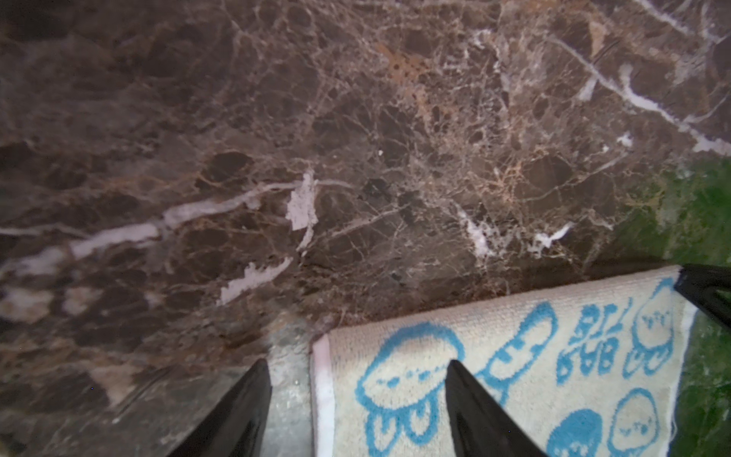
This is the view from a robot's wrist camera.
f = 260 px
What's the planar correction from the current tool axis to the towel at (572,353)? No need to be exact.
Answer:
Right 123 mm and down 36 mm.
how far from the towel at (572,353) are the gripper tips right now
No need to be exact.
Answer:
~133 mm.
